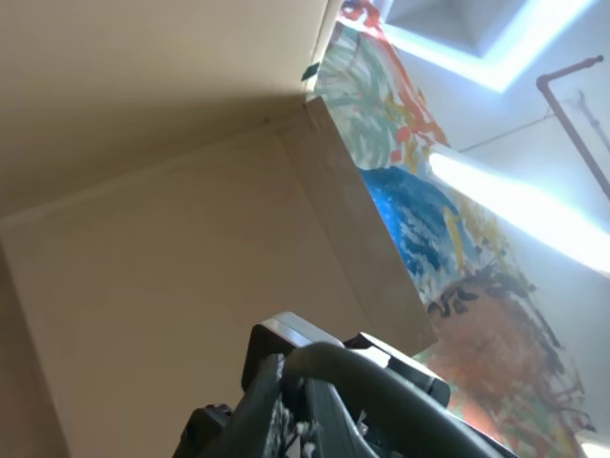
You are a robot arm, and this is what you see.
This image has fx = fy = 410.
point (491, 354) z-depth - 2.45 m
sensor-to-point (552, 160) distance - 2.56 m
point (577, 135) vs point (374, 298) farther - point (577, 135)
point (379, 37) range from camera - 2.84 m
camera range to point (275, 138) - 0.97 m
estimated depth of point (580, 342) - 2.43 m
